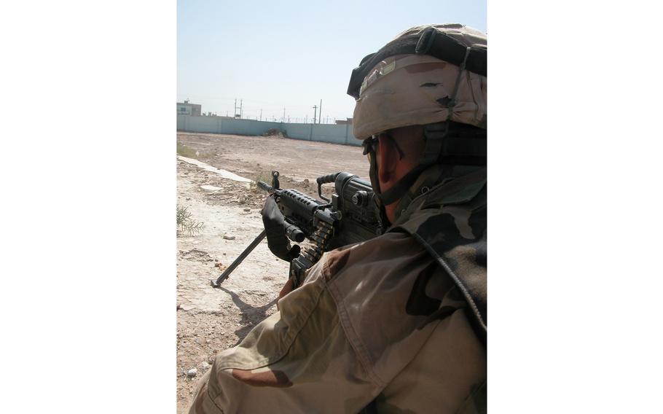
What is the depth value of the bipod leg at (237, 261)? Use a full sentence.
Answer:
In this image, the depth of the bipod leg at (237, 261) is roughly 60.9 inches.
What's the camera's distance to the black glove at (277, 231)? Use a full sentence.
Answer:
The distance from the camera to the black glove at (277, 231) is 54.7 inches.
So how far away from us is the helmet chin strap at (430, 157) in this picture? Use a full sentence.
Answer:
The picture puts the helmet chin strap at (430, 157) at a depth of 28.8 inches.
Tell me the distance from the viewpoint to the machine gun at (320, 219). Use a full sentence.
Answer:
Seen from the camera, the machine gun at (320, 219) lies at a depth of 49.3 inches.
Between the black glove at (277, 231) and the combat helmet at (425, 98), what's the distance? Use a full sentence.
Answer:
The segment joining the black glove at (277, 231) and the combat helmet at (425, 98) has a length of 29.3 inches.
